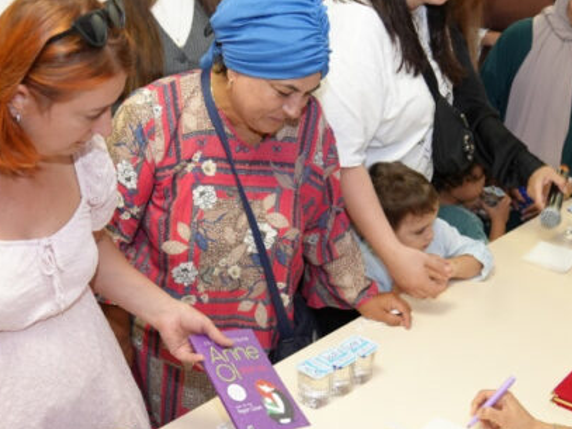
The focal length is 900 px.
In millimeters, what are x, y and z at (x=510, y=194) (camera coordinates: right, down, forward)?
(713, -62, 2953)

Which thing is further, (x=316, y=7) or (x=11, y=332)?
(x=316, y=7)

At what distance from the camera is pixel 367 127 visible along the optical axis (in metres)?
2.14

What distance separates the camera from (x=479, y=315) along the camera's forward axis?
2.18m

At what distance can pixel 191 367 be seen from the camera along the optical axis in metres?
1.93

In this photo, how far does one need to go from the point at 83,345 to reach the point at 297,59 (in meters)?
0.64

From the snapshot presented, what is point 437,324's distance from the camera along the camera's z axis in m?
2.13

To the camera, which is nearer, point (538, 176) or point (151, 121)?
point (151, 121)

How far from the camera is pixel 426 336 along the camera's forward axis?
2.07 meters

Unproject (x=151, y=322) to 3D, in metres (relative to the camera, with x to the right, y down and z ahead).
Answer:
(-0.26, 0.20, 1.69)

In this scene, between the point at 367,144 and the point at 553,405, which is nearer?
the point at 553,405

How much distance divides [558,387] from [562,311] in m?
0.36

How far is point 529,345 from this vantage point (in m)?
2.07

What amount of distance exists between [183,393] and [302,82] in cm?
74

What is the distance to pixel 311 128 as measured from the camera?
6.29 ft

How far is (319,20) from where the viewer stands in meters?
1.71

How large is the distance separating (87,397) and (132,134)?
0.53 meters

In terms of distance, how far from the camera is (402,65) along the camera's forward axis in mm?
2201

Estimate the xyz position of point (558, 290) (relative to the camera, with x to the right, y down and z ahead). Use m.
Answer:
(0.68, 0.19, 2.33)

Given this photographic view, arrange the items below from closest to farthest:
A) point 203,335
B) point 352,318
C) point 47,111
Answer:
point 47,111 < point 203,335 < point 352,318

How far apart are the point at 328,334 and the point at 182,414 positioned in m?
0.43

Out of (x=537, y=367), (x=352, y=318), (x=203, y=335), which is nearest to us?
(x=203, y=335)

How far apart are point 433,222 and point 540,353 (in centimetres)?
46
